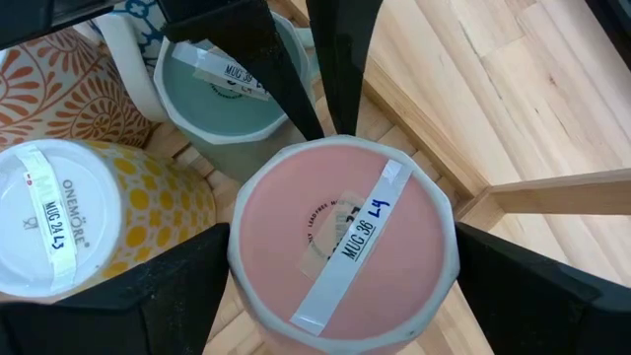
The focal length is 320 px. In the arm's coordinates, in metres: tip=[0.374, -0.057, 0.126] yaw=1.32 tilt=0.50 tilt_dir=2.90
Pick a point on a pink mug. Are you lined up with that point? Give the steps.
Pink mug: at (343, 242)
Going straight down, the gripper lands at: (344, 234)
Offset right in the picture ~ -0.001 m
Offset up in the picture ~ -0.002 m
Picture right, in the arm's axes = (cos(yaw), sin(yaw)) = (cos(1.32), sin(1.32)) = (0.248, 0.969)
Picture up, in the arm's axes = (-sin(yaw), cos(yaw)) = (-0.969, 0.248)
Move = offset right * picture right + offset up * picture up = -0.001 * (0.248, 0.969) + (-0.002) * (-0.969, 0.248) = (0.002, -0.001) m
New position = tip + move = (0.374, -0.057) + (0.002, -0.001) = (0.376, -0.058) m
Distance to move = sqrt(0.002**2 + (-0.001)**2) = 0.002 m
Lined up (within 0.02 m)? 0.002 < 0.02, so yes
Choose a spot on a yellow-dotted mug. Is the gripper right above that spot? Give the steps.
Yellow-dotted mug: at (89, 222)
Going straight down, the gripper lands at: (344, 234)
Offset right in the picture ~ -0.104 m
Offset up in the picture ~ 0.004 m
Picture right, in the arm's axes = (cos(yaw), sin(yaw)) = (cos(1.32), sin(1.32)) = (0.248, 0.969)
Picture up, in the arm's axes = (-sin(yaw), cos(yaw)) = (-0.969, 0.248)
Move = offset right * picture right + offset up * picture up = -0.104 * (0.248, 0.969) + 0.004 * (-0.969, 0.248) = (-0.030, -0.100) m
New position = tip + move = (0.374, -0.057) + (-0.030, -0.100) = (0.344, -0.157) m
Distance to move = sqrt((-0.030)**2 + (-0.100)**2) = 0.104 m
Lined up (within 0.02 m)? 0.104 >= 0.02, so no
